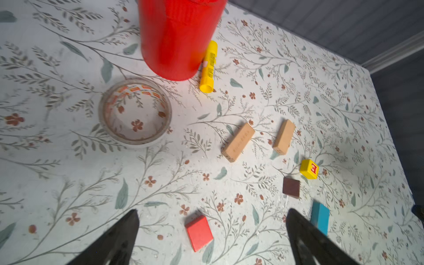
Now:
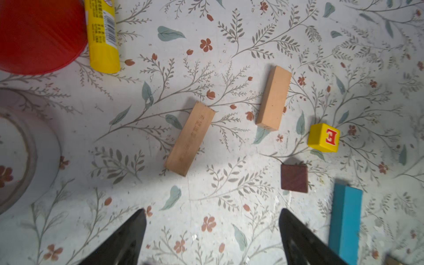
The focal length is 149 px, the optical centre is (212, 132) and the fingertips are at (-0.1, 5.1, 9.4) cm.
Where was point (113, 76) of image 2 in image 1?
[204, 94]
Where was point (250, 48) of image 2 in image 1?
[274, 105]
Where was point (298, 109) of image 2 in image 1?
[295, 148]
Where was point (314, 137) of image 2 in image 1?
[304, 166]
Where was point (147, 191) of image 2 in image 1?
[209, 164]
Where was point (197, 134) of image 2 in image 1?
[243, 140]
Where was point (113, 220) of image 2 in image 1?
[187, 174]
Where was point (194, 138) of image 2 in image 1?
[242, 142]
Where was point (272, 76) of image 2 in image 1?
[285, 124]
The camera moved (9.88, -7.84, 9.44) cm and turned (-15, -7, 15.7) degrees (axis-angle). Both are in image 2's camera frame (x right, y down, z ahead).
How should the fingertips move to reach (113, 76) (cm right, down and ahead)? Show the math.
Same point in image 1: (204, 94)
Lens distortion: small
Without the rotation = (204, 94) rotated by (15, 7, -15.7) degrees = (205, 51)
Parallax in x = 205 - 113 = 92 px
Pixels from centre = 205 - 212 = -7 px
Depth = (focal length * move right - pixels from centre * move ahead) / parallax = (149 * 9.88 - (-7) * 9.44) / 92 = (1472.12 - (-66.08)) / 92 = 1538.2 / 92 = 16.7 cm
Right of the camera ~ -11.1 cm
Down from the camera ~ -5.8 cm
From the fingertips = (right, down, depth) - fingertips = (-11.1, -5.8, 16.7) - (-0.1, 5.1, 9.4) = (-11.0, -10.9, 7.3) cm
Would the fingertips close on that exact spot? no
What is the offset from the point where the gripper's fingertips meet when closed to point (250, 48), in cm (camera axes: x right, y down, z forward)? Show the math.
Same point in image 1: (274, 105)
Lens distortion: small
Without the rotation = (274, 105) rotated by (15, 7, -15.7) degrees = (287, 37)
Parallax in x = 287 - 250 = 37 px
Pixels from centre = 287 - 212 = 75 px
Depth = (focal length * move right - pixels from centre * move ahead) / parallax = (149 * 9.88 - 75 * 9.44) / 37 = (1472.12 - 708) / 37 = 764.12 / 37 = 20.7 cm
Right of the camera ~ 5.3 cm
Down from the camera ~ -11.0 cm
From the fingertips = (right, down, depth) - fingertips = (5.3, -11.0, 20.7) - (-0.1, 5.1, 9.4) = (5.4, -16.1, 11.3) cm
Would the fingertips close on that exact spot? no
